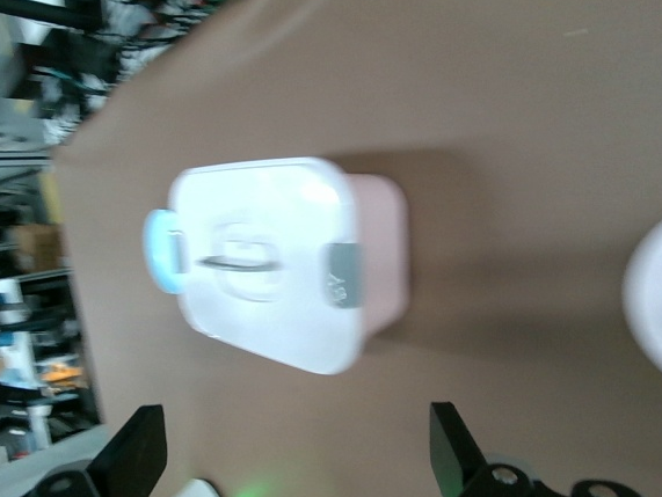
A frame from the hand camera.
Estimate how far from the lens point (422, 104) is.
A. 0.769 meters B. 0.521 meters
B.
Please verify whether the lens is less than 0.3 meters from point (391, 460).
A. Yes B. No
B.
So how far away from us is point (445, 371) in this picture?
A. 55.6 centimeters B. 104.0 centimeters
A.
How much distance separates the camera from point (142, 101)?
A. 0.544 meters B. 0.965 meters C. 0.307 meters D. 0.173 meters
B.
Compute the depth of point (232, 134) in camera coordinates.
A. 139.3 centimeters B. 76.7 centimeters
B.
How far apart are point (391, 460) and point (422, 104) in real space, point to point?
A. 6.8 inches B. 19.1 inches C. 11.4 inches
B.
